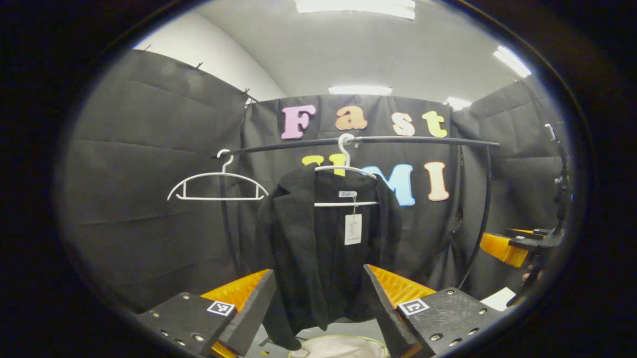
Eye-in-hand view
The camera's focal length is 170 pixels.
distance the rail @ <375, 139> and the tag @ <353, 229>
Taking depth into account, the rail @ <375, 139> and the tag @ <353, 229> are 0.9 ft apart.
Estimate the true distance between pixel <407, 178> and pixel <250, 169>.
The real-world distance between pixel <407, 178> and pixel <250, 169> is approximately 3.8 ft.
Which is the more faraway one, the rail @ <375, 139> or pixel <407, 178>?
Of the rail @ <375, 139> and pixel <407, 178>, the one farther from the camera is pixel <407, 178>.
Find the depth of the tag @ <353, 229>.
The tag @ <353, 229> is at a depth of 1.5 ft.
Pixel <257, 168> closer than 3 ft to the lens? (yes/no)
No
distance camera pixel <250, 169>
Pixel <250, 169> sits 4.2 ft from the camera.
How far does the camera sit from pixel <361, 66>?
The z-distance from the camera to pixel <361, 66> is 7.2 ft.
What's the camera depth reading for pixel <230, 145>?
Pixel <230, 145> sits 4.0 ft from the camera.
